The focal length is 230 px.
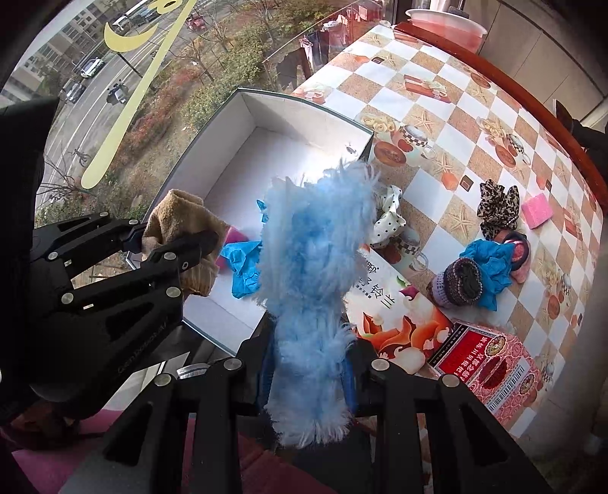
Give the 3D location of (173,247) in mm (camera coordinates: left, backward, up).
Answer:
(76, -118, 7)

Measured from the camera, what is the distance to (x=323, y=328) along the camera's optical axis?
0.09 m

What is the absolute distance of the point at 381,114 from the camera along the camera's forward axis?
320 mm

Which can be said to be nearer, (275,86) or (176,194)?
(176,194)

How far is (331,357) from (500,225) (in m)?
0.34

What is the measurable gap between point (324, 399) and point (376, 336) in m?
0.16

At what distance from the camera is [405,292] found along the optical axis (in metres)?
0.23

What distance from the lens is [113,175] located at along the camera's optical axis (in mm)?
1685

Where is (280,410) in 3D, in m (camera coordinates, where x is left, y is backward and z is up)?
(0.011, -0.085, -0.064)

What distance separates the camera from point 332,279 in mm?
92

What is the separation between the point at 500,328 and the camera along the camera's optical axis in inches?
10.20

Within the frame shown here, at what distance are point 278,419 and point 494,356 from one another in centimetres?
18.8

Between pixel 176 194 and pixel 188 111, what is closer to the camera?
pixel 176 194

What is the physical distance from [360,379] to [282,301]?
0.04 metres

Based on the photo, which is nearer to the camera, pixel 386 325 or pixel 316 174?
pixel 386 325

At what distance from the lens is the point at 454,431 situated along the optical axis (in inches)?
1.62

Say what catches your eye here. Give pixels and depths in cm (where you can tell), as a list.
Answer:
- tan sock [178,224]: 12.7 cm
- leopard scrunchie [497,207]: 26.0 cm
- polka-dot cloth [389,218]: 24.5 cm
- pink sponge [536,210]
- checkered tablecloth [456,125]: 30.0 cm
- red carton [490,364]: 14.0 cm

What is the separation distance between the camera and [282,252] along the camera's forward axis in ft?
0.30
